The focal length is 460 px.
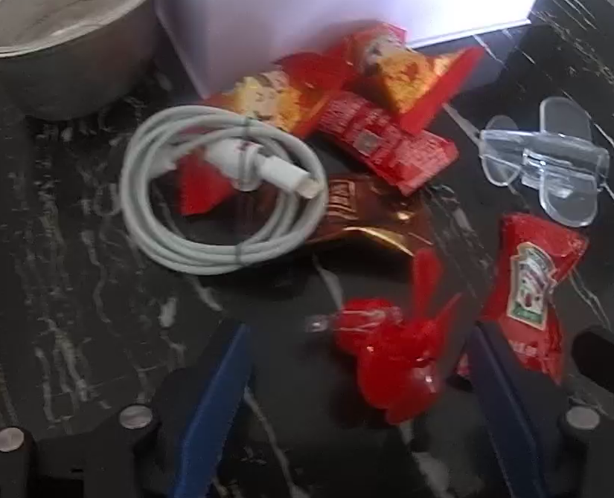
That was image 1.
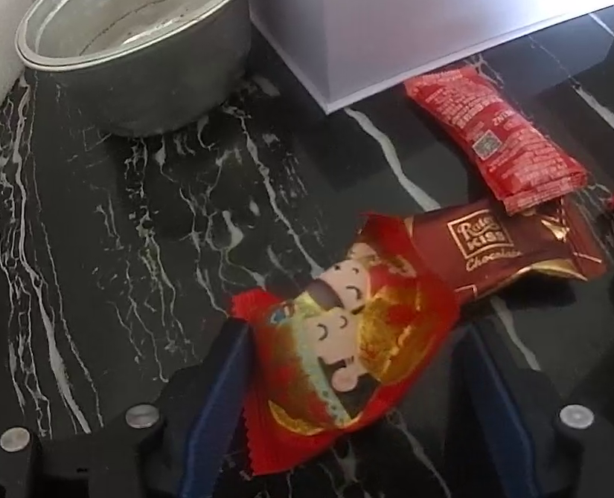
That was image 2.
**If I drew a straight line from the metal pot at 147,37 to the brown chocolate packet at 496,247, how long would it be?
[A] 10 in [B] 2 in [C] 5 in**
C

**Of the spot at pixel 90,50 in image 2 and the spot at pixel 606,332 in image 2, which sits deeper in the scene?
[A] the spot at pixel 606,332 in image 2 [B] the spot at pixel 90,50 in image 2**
B

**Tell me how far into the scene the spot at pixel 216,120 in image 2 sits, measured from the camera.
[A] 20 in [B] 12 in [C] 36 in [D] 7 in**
D

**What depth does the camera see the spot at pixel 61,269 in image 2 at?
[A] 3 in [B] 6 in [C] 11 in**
B

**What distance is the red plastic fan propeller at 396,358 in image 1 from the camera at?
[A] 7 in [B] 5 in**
B

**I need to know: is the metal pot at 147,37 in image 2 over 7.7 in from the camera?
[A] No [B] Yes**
A

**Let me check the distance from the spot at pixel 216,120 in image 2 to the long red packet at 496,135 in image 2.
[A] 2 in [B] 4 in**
B

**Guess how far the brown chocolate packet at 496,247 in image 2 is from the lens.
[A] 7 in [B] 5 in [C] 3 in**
B

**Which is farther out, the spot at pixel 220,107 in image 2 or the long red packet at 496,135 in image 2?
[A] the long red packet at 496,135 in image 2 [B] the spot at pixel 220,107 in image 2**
B

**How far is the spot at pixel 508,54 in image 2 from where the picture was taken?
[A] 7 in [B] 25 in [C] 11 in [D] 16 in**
A

